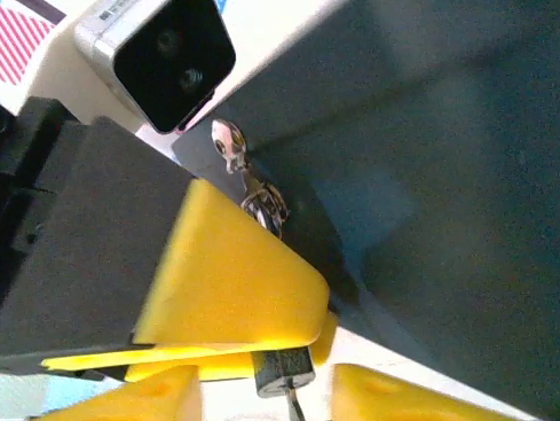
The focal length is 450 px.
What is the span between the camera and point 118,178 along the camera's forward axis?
93 millimetres

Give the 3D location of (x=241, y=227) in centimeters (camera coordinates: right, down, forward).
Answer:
(-0.8, 0.3, 9.1)

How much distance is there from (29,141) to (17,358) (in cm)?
5.1

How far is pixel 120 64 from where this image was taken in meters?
0.13

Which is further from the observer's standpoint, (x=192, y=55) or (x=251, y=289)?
(x=192, y=55)

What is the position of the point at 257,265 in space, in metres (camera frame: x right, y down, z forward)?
(-0.005, 0.011, 0.092)

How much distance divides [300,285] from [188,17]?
0.10m

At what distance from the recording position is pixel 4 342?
83 millimetres

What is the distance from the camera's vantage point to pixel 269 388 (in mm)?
107

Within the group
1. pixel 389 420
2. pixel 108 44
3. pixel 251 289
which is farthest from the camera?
pixel 108 44

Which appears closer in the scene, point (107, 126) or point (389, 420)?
point (389, 420)

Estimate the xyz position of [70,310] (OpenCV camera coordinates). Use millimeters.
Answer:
(-40, 19, 83)

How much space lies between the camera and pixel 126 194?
9.1 centimetres

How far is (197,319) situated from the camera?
8.3 cm

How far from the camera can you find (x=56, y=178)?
4.07 inches

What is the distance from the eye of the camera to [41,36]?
21.96 inches

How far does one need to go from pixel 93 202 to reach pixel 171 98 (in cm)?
7.1

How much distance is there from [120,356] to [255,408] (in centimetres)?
29.3

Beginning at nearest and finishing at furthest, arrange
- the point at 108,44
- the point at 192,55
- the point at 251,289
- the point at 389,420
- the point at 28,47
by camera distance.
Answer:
the point at 389,420, the point at 251,289, the point at 108,44, the point at 192,55, the point at 28,47

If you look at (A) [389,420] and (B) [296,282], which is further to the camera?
(B) [296,282]

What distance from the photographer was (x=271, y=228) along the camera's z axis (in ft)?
0.37

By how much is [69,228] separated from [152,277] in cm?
2.2
